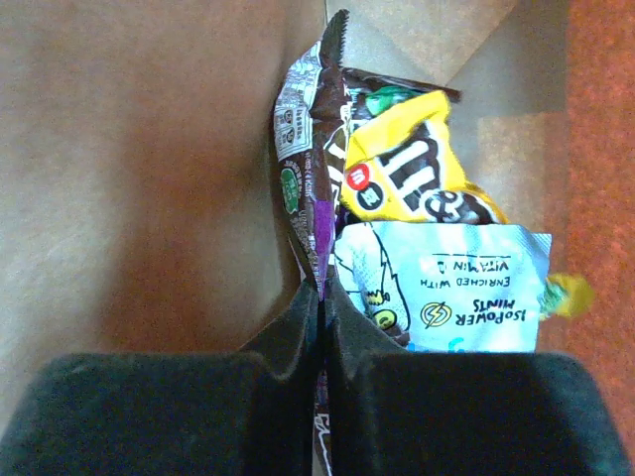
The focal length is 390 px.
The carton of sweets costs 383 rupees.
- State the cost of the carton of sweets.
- 383 rupees
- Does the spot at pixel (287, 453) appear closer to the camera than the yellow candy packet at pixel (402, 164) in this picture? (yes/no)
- yes
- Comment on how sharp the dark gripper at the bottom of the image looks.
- The gripper at the bottom looks blurry and out of focus.
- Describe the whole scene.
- A dark gripper reaches into what looks like a brown cardboard box holding several snack and candy packets. A dark brown wrapper stands upright near the middle, with a yellow packet and a light blue packet beside it. A reddish-orange surface is visible along the right side.
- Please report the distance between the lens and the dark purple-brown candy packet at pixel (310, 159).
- 130 millimetres
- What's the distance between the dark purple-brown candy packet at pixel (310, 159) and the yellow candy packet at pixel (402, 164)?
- 52 millimetres
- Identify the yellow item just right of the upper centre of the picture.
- An M&M's candy packet
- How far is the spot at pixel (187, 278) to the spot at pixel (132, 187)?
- 39 millimetres
